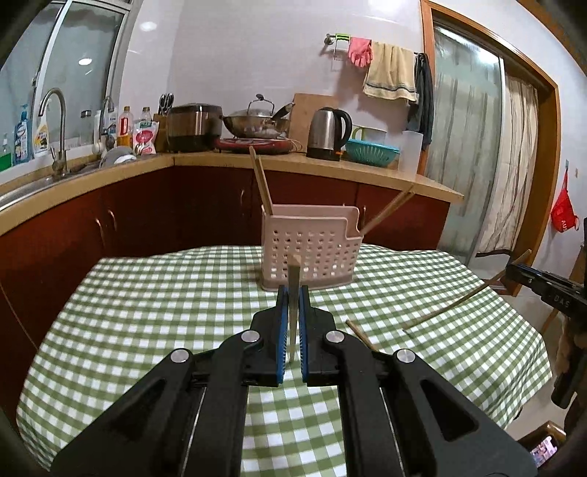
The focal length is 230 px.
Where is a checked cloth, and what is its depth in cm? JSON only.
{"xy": [133, 310], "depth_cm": 29.4}
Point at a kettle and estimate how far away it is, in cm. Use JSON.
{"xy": [327, 138], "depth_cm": 86.3}
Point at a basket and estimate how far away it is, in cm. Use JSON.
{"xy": [323, 234], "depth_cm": 37.3}
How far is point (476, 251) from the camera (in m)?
1.362
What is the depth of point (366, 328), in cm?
33.2
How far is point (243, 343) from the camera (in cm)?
7.2
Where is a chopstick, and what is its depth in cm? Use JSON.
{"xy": [261, 181], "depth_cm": 32.3}
